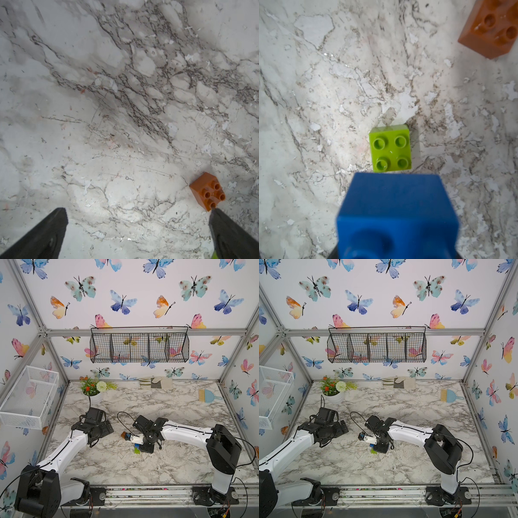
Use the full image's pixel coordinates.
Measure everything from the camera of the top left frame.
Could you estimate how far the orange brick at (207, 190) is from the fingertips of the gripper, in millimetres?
The orange brick at (207, 190) lies roughly 126mm from the fingertips.
